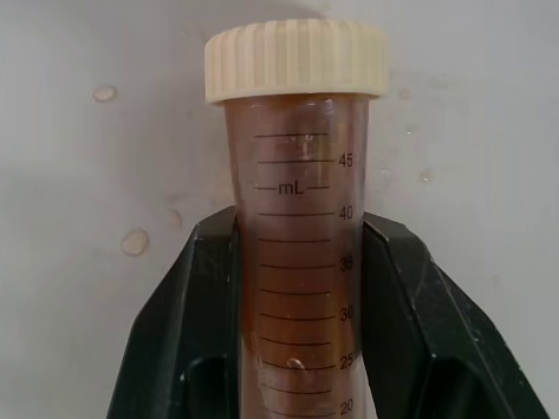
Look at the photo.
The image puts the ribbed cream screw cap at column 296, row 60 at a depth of 77 mm.
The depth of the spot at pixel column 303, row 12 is 104 mm.
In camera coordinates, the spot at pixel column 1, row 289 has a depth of 118 mm.
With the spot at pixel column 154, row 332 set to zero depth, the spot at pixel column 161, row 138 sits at 41 mm.
